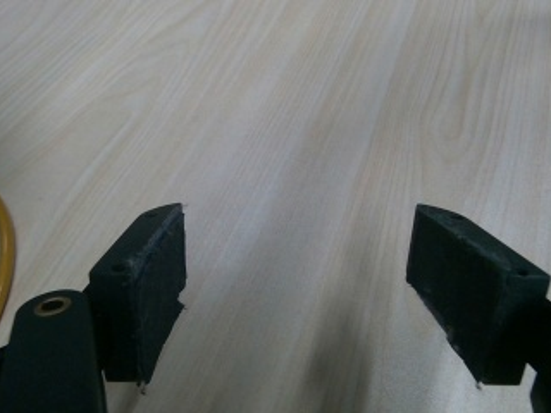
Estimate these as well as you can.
depth offset the point at <436, 52> relative to the point at <252, 339> (cm) = 8.0
the point at <336, 338> range from camera (cm) = 13.3
the point at <457, 49> vs the point at <190, 307> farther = point at <457, 49>
depth order the point at <284, 377> vs the point at <200, 253> - farther = point at <200, 253>
real distance the point at <200, 253> to the point at <436, 52> (cm) = 17.4
direct distance the point at <457, 49>–the point at <284, 377> (cm) = 20.0
